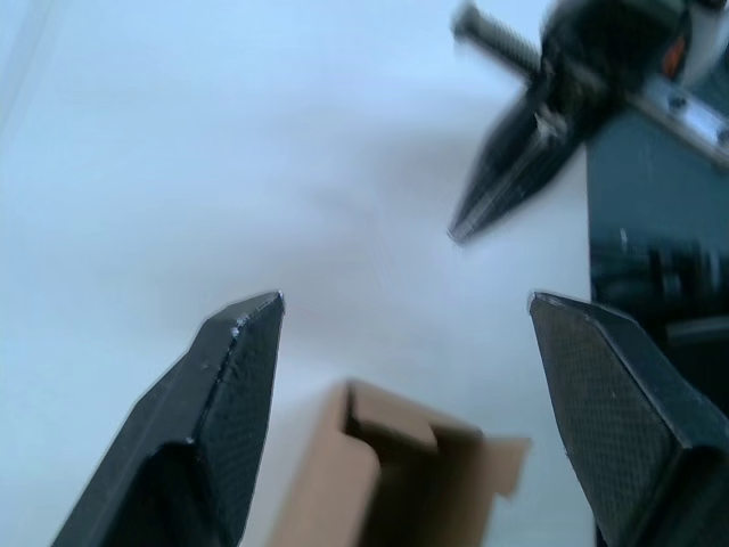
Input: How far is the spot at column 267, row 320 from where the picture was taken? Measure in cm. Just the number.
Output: 8.6
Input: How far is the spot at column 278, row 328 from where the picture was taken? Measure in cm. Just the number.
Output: 9.5
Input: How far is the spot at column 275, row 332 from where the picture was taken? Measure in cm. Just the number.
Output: 9.2
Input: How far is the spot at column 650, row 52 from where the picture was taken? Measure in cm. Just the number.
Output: 15.3
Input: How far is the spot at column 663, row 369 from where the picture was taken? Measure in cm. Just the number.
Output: 6.3
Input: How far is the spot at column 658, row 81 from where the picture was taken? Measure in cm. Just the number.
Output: 16.2
